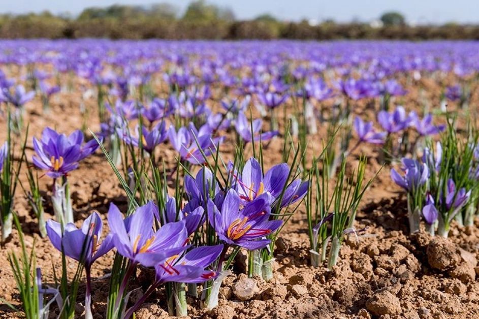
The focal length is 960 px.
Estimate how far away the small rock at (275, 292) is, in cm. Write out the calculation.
Opposite edges: (261, 293), (287, 291)
Real size ~ 2.3 cm
Size in the image = sqrt((287 - 261)**2 + (293 - 291)**2) = 26 px
Distance = focal length * real size / size in the image = 960 * 2.3 / 26 = 84.9 cm
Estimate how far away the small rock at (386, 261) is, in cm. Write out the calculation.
Opposite edges: (374, 258), (396, 266)
Real size ~ 2.2 cm
Size in the image = sqrt((396 - 374)**2 + (266 - 258)**2) = 23 px
Distance = focal length * real size / size in the image = 960 * 2.2 / 23 = 91.8 cm
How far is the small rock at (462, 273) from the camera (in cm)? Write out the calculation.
Opposite edges: (448, 272), (475, 272)
Real size ~ 2.5 cm
Size in the image = 475 - 448 = 27 px
Distance = focal length * real size / size in the image = 960 * 2.5 / 27 = 88.9 cm
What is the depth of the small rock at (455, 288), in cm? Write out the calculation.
Opposite edges: (444, 287), (466, 287)
Real size ~ 2.0 cm
Size in the image = 466 - 444 = 22 px
Distance = focal length * real size / size in the image = 960 * 2.0 / 22 = 87.3 cm
